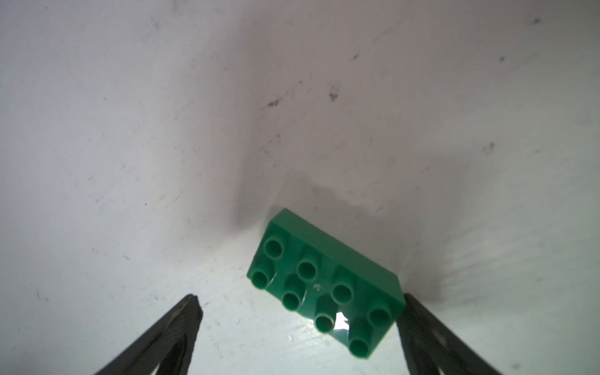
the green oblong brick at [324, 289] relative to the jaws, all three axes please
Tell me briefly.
The move is 1.1 centimetres to the right, 0.8 centimetres up and 0.1 centimetres forward.
